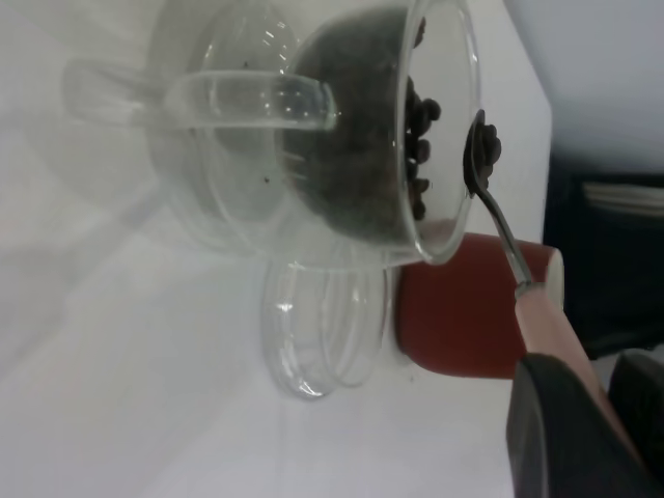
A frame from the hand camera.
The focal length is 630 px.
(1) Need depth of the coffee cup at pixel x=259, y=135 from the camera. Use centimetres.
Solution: 20.3 centimetres
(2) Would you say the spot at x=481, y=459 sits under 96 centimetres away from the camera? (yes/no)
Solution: yes
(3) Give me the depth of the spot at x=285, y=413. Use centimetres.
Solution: 29.7 centimetres
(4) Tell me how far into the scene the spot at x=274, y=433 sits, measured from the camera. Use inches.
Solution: 11.4 inches
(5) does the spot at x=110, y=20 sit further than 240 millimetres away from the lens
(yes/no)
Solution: no
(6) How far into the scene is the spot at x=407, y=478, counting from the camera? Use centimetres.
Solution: 45.3 centimetres
